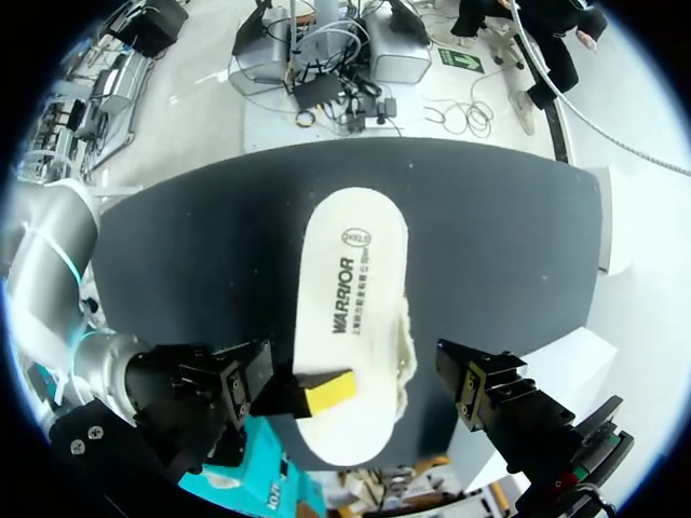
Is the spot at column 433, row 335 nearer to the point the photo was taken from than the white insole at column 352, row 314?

no

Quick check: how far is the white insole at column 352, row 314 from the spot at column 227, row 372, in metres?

0.092 m

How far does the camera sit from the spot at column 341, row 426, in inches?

6.1 in

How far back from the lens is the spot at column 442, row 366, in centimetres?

9.7 cm

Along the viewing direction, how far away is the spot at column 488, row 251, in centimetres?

27.9 cm

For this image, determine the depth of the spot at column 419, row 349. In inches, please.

12.2 in

